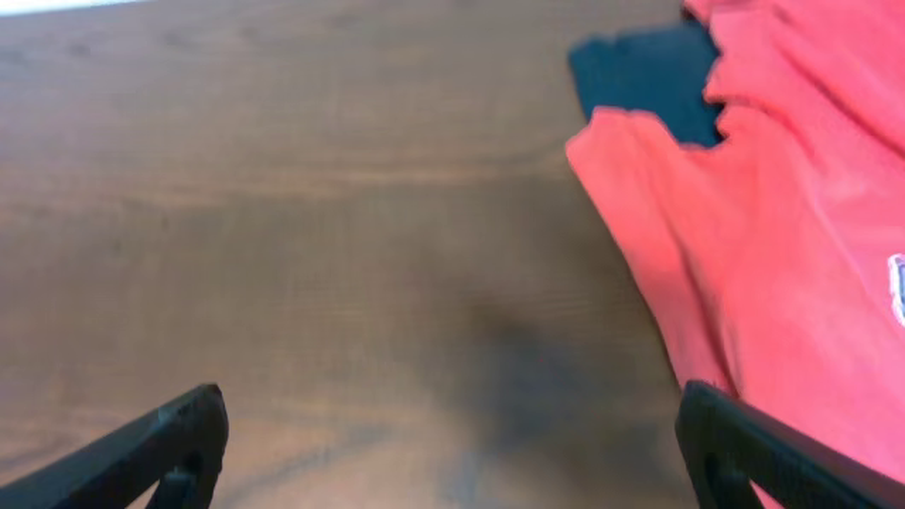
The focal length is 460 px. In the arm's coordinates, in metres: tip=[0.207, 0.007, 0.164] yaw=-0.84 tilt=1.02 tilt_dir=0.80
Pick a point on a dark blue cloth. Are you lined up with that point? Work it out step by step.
Dark blue cloth: at (639, 71)
Where the gripper would land, going straight down: (487, 502)
Error right in the picture ≈ 0.138 m
Error up in the picture ≈ 0.308 m
Picture right, in the arm's axes = (cos(yaw), sin(yaw)) = (cos(-0.84), sin(-0.84)) = (0.667, -0.745)
Picture up, in the arm's axes = (-sin(yaw), cos(yaw)) = (0.745, 0.667)
Move = error right · picture right + error up · picture up = 0.138 · (0.667, -0.745) + 0.308 · (0.745, 0.667) = (0.322, 0.103) m
New position = tip + move = (0.207, 0.007) + (0.322, 0.103) = (0.529, 0.110) m
Length of the move = √(0.322² + 0.103²) = 0.338 m
Lined up (within 0.02 m)? 0.338 ≥ 0.02, so no
